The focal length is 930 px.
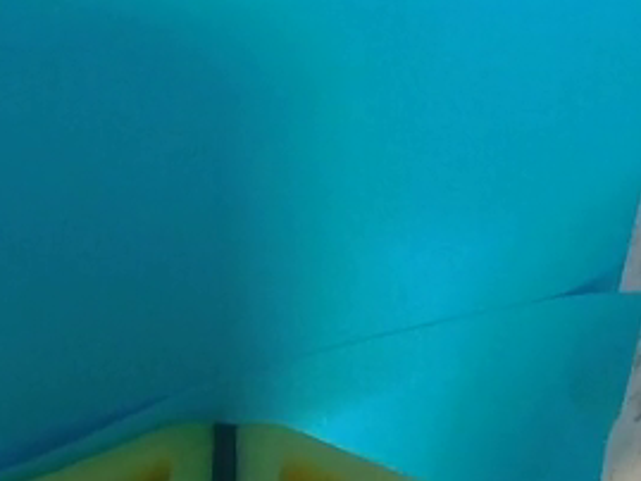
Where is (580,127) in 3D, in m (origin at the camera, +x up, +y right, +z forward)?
(0.014, 0.031, 0.115)

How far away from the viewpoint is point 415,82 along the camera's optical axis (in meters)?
0.10

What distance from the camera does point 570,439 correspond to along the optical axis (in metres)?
0.14

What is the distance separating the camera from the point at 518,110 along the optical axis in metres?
0.11

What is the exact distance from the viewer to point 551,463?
0.461ft

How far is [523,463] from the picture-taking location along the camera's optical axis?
5.32 inches

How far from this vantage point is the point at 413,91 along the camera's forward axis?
96mm

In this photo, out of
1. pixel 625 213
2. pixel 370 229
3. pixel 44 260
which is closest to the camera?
pixel 44 260

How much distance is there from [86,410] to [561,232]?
0.212 feet

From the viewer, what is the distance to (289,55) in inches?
3.30

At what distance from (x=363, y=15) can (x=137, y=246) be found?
0.03 meters

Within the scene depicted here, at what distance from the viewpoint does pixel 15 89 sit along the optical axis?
0.07 m

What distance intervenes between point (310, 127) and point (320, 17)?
1.1cm

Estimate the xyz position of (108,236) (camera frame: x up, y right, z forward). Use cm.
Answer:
(0.0, -1.8, 7.9)

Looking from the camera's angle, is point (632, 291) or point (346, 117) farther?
point (632, 291)

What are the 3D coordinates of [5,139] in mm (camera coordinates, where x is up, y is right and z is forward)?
(8, -24, 69)

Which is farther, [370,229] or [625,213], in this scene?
[625,213]

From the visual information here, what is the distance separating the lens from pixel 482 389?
0.402 feet

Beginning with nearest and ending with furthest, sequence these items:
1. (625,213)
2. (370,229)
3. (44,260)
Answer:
(44,260)
(370,229)
(625,213)

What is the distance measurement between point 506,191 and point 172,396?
1.82 inches

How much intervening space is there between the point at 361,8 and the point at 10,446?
0.05m

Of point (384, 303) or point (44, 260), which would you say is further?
point (384, 303)

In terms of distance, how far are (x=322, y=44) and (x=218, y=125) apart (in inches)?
0.51
